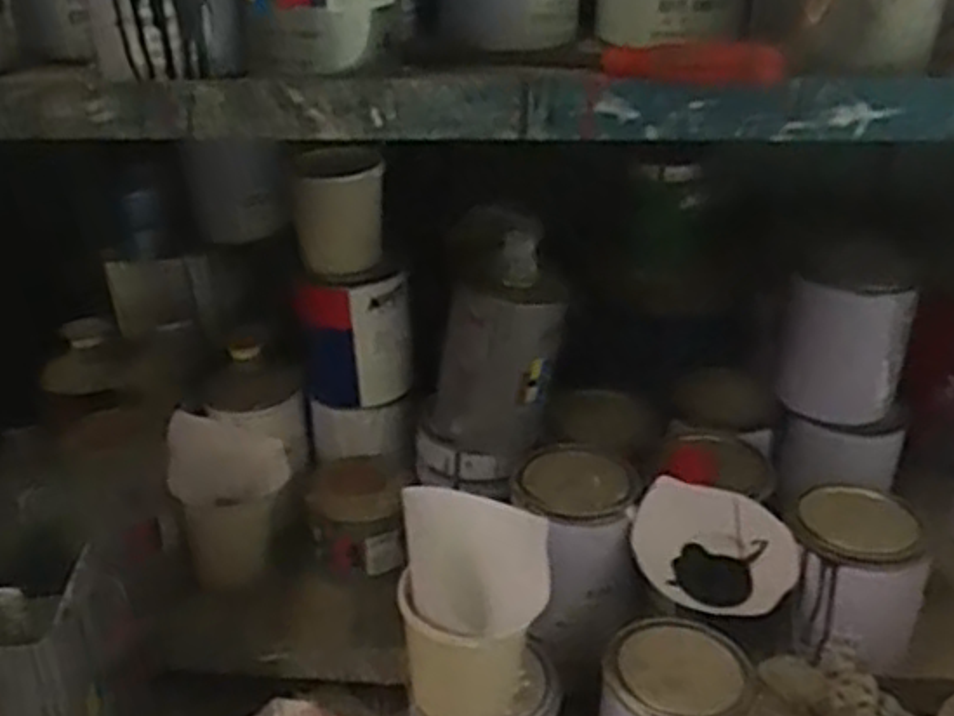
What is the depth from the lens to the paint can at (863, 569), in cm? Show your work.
Edges: (871, 488), (872, 673)
Physical size across the view ≈ 14.5 cm
Apparent size = √((872 - 871)² + (673 - 488)²) = 185 px
Focal length ≈ 1040 px
Distance = focal length × physical size / apparent size = 1040 × 14.5 / 185 = 81.5 cm
